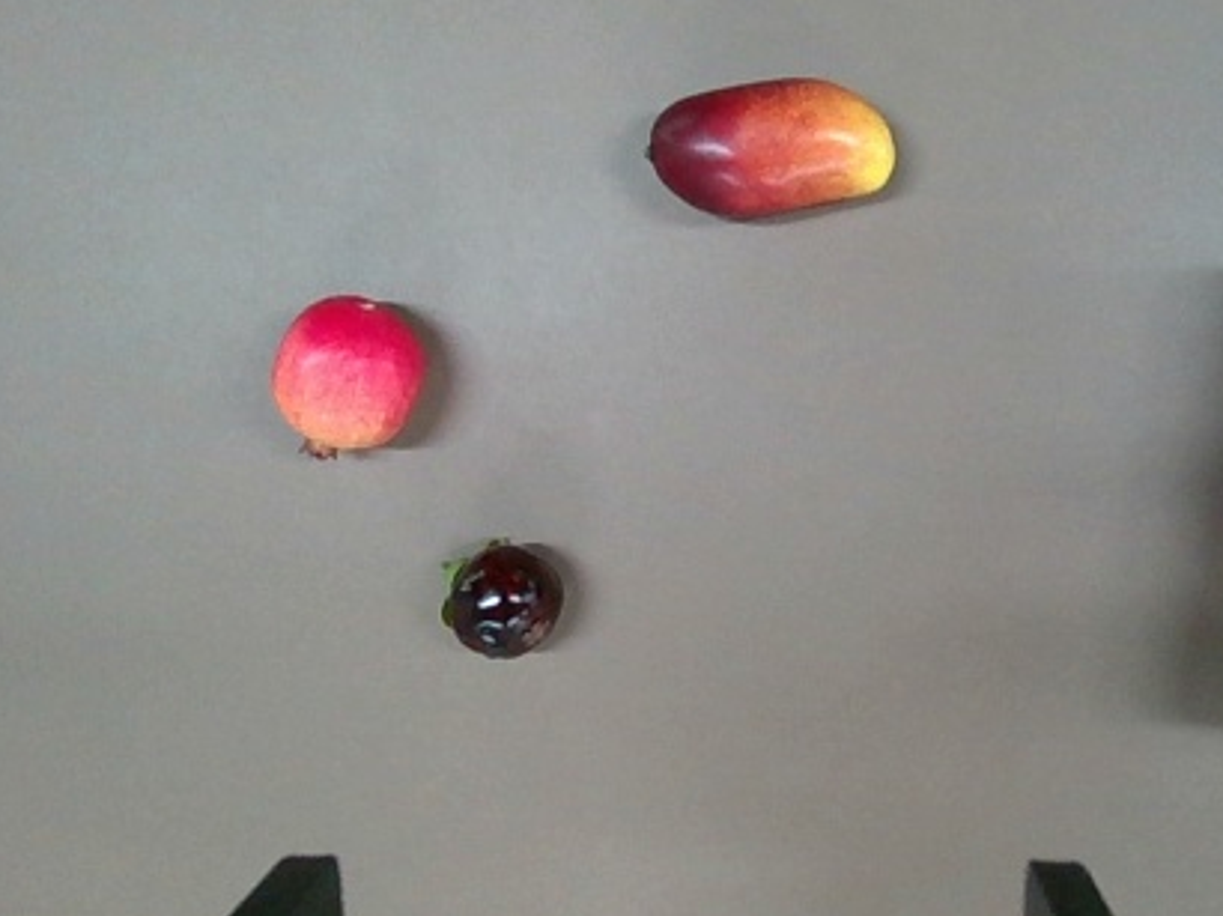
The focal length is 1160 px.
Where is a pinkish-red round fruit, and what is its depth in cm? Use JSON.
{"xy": [350, 365], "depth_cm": 57.4}
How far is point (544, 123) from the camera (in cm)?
62.0
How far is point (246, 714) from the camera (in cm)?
67.3
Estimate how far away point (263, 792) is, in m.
0.679
